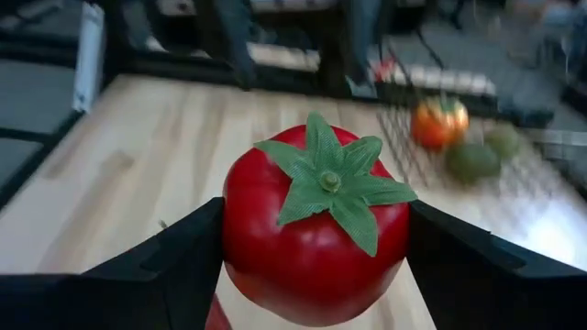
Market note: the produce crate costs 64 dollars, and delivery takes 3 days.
Question: In terms of distance from the camera, does the spot at (567, 249) exceed the red tomato near (312, 247)? Answer in JSON.
Answer: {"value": true}

Question: More than 6 cm between the camera and the spot at (350, 153)? Answer in JSON.
Answer: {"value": true}

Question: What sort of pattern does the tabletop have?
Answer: Light wood grain

Question: Say whether the spot at (169, 257) is located less than 20 cm from the camera that shot this. Answer in JSON.
Answer: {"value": true}

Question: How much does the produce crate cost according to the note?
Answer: 64 dollars

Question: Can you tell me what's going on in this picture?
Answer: A black gripper holds a shiny red tomato with a green leafy top above a table, with more produce blurred in the background.

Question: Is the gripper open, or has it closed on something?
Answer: Closed on a tomato

Question: which is nearer, the spot at (415, 225) or the spot at (234, 287)
Answer in JSON.
Answer: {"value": "spot at (415, 225)"}

